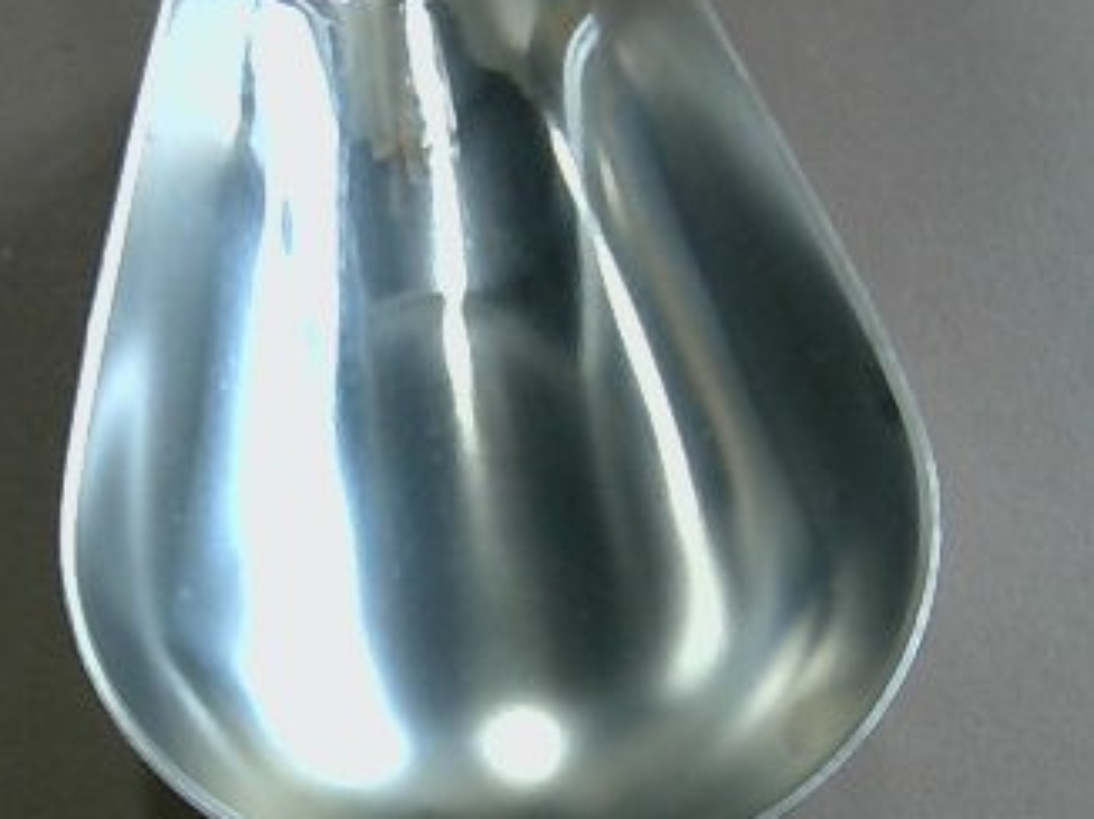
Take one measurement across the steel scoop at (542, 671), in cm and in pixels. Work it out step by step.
True size ≈ 8.0 cm
Edges: (67, 596), (872, 723)
Size in pixels = √((872 - 67)² + (723 - 596)²) = 815 px
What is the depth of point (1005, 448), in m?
0.217
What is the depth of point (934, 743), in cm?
20.7
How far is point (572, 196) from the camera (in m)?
0.199
